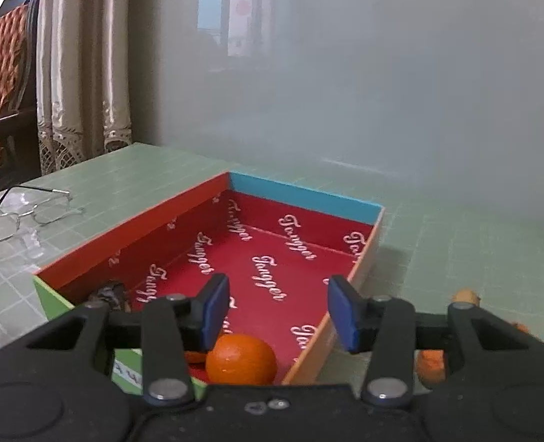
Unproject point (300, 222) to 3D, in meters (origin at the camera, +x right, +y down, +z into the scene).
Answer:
(0.028, 0.001, 0.377)

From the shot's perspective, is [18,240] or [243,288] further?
[18,240]

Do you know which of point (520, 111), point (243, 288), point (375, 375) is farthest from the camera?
point (520, 111)

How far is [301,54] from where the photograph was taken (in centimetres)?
53.6

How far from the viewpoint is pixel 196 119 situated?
0.681m

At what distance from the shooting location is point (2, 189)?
723mm

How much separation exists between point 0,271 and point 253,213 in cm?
27.3

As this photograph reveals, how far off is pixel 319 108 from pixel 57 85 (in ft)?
1.701

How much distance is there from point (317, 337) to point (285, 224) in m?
0.209

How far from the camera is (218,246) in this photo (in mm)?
366

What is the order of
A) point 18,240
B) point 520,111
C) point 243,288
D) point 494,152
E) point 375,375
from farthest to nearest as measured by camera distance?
point 494,152 → point 520,111 → point 18,240 → point 243,288 → point 375,375

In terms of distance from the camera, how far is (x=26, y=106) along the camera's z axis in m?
0.718

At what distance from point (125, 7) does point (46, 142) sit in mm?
324

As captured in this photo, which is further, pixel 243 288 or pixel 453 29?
pixel 453 29

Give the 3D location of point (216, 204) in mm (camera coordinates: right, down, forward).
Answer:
(-58, -17, 386)

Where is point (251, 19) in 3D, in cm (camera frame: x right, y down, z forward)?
(-3.5, -33.2, 55.3)

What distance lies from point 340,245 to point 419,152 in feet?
0.762

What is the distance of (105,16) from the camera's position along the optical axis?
2.004 feet

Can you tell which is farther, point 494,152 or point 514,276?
point 494,152

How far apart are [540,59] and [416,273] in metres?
0.339

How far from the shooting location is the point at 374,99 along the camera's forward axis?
1.662 feet

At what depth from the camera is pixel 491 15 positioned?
37.7 cm

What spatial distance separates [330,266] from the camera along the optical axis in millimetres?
343
